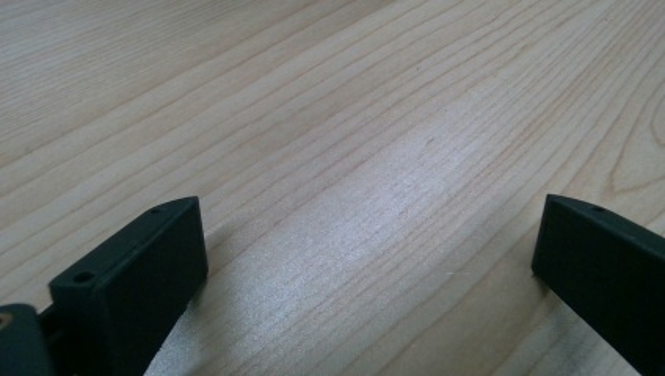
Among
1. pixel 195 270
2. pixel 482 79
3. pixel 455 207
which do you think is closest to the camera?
pixel 195 270

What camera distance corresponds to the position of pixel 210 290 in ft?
0.276

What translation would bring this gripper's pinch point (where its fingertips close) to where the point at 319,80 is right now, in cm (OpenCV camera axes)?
(-1.4, -4.4, 0.3)

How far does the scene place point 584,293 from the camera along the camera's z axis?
2.63 inches

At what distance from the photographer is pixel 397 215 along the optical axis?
0.307ft

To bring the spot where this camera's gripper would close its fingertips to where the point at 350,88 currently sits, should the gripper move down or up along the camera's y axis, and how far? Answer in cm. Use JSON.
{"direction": "up", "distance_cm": 4.1}

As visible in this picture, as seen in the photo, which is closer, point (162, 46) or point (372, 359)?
point (372, 359)

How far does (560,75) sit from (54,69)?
6.99 inches

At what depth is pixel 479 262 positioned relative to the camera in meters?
0.087

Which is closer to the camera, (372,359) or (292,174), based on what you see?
(372,359)

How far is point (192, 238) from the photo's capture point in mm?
71

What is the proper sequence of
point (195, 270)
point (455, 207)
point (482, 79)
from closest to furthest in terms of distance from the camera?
point (195, 270) < point (455, 207) < point (482, 79)

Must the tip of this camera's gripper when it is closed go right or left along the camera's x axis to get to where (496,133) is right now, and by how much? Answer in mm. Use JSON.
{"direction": "right", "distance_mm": 42}

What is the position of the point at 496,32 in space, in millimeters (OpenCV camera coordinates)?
(61, -59, 127)

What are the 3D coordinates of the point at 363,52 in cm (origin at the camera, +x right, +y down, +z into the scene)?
(1.1, -4.9, 12.3)

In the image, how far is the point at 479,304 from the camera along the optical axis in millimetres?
83

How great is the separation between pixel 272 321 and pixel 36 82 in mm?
117

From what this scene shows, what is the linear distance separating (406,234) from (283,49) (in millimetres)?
80

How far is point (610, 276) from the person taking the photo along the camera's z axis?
0.061 metres

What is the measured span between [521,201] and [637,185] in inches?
1.39

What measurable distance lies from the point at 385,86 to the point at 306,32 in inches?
1.52

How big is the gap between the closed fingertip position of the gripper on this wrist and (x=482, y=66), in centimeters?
6.7

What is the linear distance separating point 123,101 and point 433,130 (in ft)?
0.336

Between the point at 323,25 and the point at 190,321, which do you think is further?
the point at 323,25

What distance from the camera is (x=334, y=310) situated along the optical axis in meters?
0.082

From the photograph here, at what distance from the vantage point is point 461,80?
11.6 cm

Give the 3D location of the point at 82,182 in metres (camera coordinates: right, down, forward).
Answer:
(-0.073, -0.002, 0.099)
